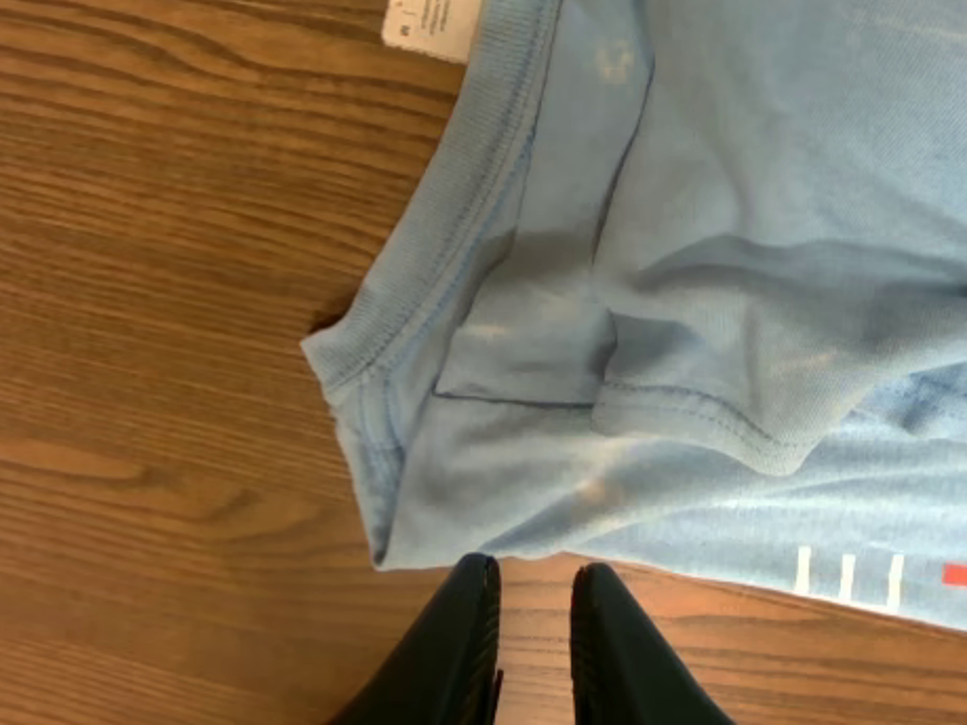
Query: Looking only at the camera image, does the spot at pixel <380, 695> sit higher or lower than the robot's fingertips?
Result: Lower.
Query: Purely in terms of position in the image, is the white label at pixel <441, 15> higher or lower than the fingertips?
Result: Higher.
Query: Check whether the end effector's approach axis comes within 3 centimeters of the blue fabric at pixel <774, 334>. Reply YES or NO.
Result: NO.
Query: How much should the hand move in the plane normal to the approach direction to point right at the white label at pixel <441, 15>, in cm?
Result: Left by 2.4 centimeters / up by 7.2 centimeters.
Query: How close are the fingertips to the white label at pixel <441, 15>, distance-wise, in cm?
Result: roughly 13.9 centimeters
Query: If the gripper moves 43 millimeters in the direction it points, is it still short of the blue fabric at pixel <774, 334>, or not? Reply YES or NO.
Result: YES.
